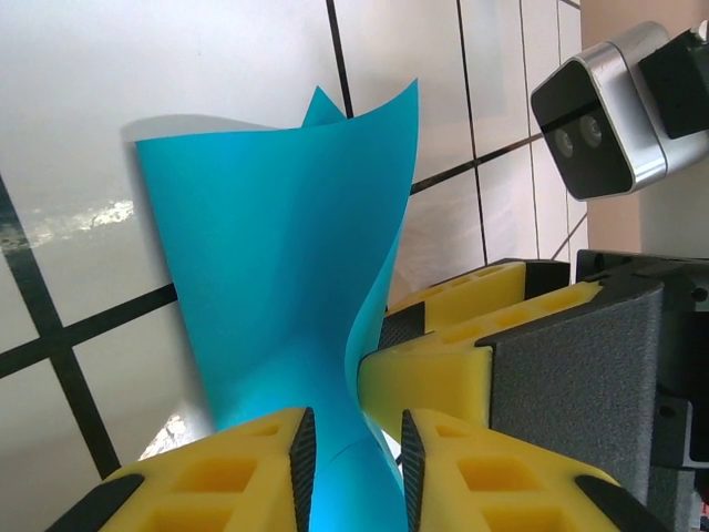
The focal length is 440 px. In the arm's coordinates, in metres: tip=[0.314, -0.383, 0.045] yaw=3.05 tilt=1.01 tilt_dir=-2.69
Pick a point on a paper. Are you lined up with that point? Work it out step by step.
Paper: at (277, 256)
Spot straight below the gripper: (256, 400)
Offset right in the image ≈ 0.006 m
Offset up in the image ≈ 0.038 m
Image right, in the arm's axes = (cos(yaw), sin(yaw)) = (cos(3.05), sin(3.05)) = (-0.996, 0.091)
Image up, in the arm's axes = (-sin(yaw), cos(yaw)) = (-0.091, -0.996)
Move = offset right × image right + offset up × image up = 0.006 × (-0.996, 0.091) + 0.038 × (-0.091, -0.996) = (-0.009, -0.037) m
New position = tip + move = (0.314, -0.383) + (-0.009, -0.037) = (0.305, -0.420) m
Distance to move = √((-0.009)² + (-0.037)²) = 0.038 m
Lined up (within 0.02 m)? 0.038 ≥ 0.02, so no
